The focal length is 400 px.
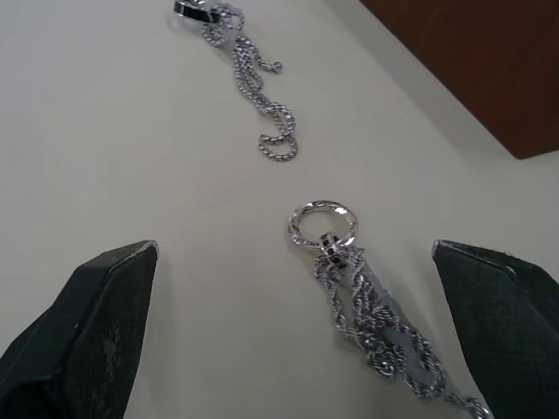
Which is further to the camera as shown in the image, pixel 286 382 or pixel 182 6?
pixel 182 6

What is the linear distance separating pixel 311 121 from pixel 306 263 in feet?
0.206

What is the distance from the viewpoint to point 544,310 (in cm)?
6.5

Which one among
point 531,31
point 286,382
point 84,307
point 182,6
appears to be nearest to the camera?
point 84,307

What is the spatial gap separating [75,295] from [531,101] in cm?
15.0

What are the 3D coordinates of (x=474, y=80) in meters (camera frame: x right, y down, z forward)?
(0.076, -0.050, 0.160)

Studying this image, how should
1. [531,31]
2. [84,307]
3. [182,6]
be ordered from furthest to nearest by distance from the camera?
[182,6], [531,31], [84,307]

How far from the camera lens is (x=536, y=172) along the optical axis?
0.497 ft

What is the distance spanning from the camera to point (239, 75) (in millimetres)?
167

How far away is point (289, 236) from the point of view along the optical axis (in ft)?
0.406

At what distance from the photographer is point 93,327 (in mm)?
61

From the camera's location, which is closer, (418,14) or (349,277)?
(349,277)

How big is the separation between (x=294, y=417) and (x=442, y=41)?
0.154 meters

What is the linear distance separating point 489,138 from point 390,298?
0.088 metres

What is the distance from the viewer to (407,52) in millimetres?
197

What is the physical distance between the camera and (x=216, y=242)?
12.1 centimetres

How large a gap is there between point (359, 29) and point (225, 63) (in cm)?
7.5

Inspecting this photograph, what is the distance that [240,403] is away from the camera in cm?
9.5

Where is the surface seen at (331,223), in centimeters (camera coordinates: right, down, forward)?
(1.6, 0.5, 12.8)

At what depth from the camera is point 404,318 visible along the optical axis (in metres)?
0.110

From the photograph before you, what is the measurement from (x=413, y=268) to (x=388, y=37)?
0.132m

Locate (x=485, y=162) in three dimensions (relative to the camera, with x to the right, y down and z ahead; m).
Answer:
(0.076, -0.017, 0.152)

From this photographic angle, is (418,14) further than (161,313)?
Yes
